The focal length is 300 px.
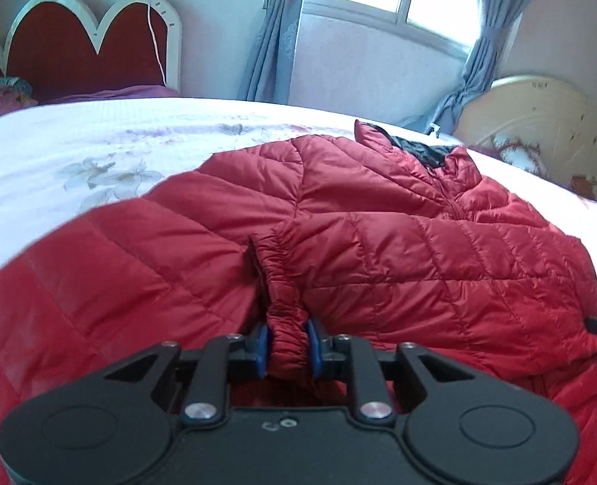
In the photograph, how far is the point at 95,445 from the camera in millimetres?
38

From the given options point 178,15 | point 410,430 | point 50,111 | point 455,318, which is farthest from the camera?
point 178,15

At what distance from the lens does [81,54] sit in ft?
2.625

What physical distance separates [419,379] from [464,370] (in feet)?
0.059

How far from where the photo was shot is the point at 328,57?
1047 mm

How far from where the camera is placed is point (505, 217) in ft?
0.893

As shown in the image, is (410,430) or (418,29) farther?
(418,29)

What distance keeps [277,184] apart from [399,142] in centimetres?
22.0

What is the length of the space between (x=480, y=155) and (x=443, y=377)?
54.7 cm

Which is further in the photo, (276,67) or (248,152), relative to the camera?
(276,67)

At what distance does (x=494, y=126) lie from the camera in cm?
113.8

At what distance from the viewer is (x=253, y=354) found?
3.97 inches

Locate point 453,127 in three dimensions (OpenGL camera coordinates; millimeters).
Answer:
(703, 525, -1143)

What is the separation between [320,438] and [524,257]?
25.7cm

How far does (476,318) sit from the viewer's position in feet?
0.484

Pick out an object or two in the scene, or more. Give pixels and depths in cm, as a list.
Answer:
- red heart-shaped headboard (89, 53): 80.9 cm

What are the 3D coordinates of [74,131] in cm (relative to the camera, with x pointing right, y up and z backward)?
(-29.5, 15.3, -29.1)

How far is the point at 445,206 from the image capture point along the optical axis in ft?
0.882
